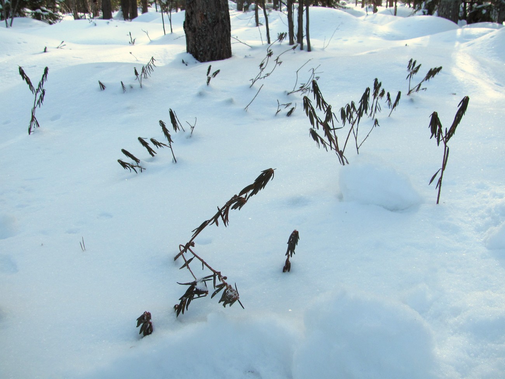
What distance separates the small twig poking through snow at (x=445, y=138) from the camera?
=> 104.3 centimeters from the camera.
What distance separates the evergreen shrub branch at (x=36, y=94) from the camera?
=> 190.4 centimeters from the camera.
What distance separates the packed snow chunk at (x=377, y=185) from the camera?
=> 103.2 centimeters from the camera.
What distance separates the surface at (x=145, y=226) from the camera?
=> 106.6 centimeters from the camera.
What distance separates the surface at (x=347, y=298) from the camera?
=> 72.2 centimeters from the camera.
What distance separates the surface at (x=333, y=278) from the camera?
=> 85.5 centimeters from the camera.
